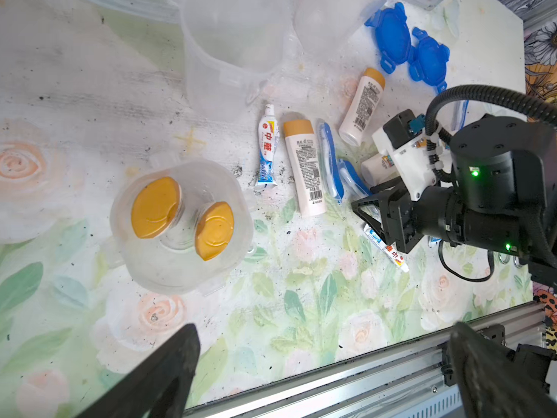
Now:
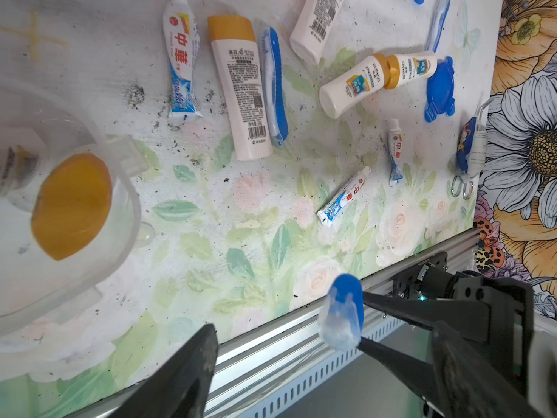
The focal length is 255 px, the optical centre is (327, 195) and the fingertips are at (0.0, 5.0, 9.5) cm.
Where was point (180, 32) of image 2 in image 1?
[268, 132]
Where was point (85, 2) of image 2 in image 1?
[218, 119]
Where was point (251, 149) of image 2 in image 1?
[311, 208]
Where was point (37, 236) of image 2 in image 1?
[196, 245]
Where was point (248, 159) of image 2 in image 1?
[306, 216]
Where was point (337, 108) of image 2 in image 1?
[375, 178]
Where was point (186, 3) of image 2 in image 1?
[273, 115]
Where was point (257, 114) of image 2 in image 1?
[315, 182]
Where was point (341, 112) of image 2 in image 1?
[378, 181]
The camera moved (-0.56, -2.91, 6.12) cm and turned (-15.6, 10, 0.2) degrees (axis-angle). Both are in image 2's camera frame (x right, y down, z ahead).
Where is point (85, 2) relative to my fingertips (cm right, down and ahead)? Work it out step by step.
Same point in image 1: (218, 119)
Lens distortion: small
Without the rotation = (218, 119) rotated by (15.6, -10, -0.2) degrees = (139, 21)
Disparity in x = 139 - 85 = 54 px
Pixels from centre = 139 - 327 = -188 px
Depth = (focal length * move right - pixels from centre * move ahead) / disparity = (255 * (-0.56) - (-188) * 6.12) / 54 = (-142.8 - (-1150.56)) / 54 = 1007.76 / 54 = 18.7 cm
Right of the camera ≈ -17.9 cm
Down from the camera ≈ -13.3 cm
From the fingertips = (right, down, depth) - fingertips = (-17.9, -13.3, 18.7) - (0.0, 5.0, 9.5) = (-17.9, -18.3, 9.2) cm
Between the fingers? no
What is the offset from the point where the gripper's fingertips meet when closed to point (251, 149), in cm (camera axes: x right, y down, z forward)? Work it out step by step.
Same point in image 1: (311, 208)
Lens distortion: small, but non-square pixels can throw off triangulation
Depth ≈ 24.5 cm
Right of the camera ≈ -7.4 cm
Down from the camera ≈ -4.1 cm
From the fingertips = (right, down, depth) - fingertips = (-7.4, -4.1, 24.5) - (0.0, 5.0, 9.5) = (-7.4, -9.1, 15.0) cm
Between the fingers? no
